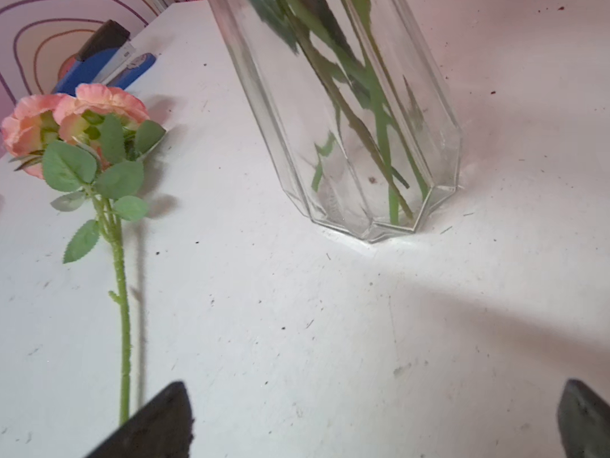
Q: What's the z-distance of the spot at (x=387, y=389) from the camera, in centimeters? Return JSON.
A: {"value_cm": 18.2}
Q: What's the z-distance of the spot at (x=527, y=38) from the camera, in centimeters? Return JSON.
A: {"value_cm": 25.5}
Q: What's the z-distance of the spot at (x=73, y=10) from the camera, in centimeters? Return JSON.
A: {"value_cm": 63.8}
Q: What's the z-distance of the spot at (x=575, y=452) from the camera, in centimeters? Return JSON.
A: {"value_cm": 8.3}
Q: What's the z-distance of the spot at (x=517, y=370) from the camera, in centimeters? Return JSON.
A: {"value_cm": 15.7}
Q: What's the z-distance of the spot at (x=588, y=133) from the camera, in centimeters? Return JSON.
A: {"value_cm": 19.2}
